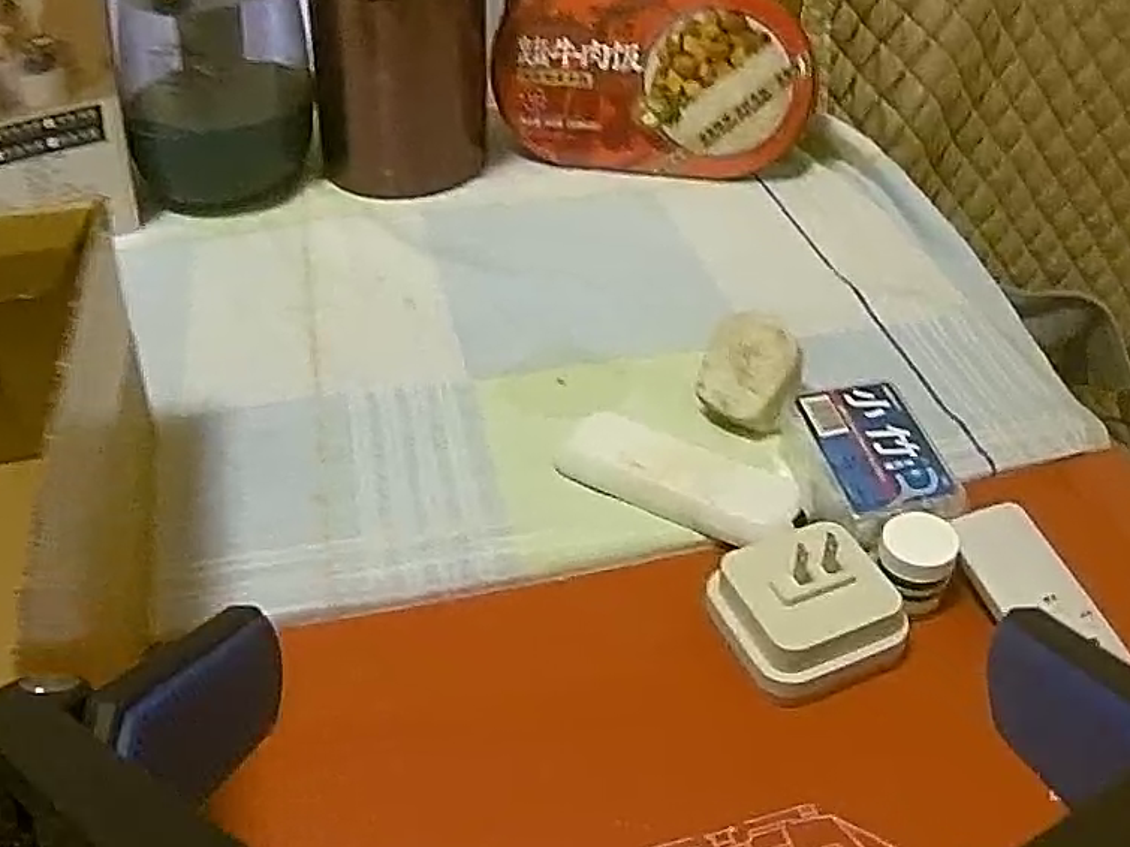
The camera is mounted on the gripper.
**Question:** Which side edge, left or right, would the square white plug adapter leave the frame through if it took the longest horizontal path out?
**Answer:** left

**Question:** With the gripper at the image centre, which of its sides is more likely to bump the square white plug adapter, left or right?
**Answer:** right

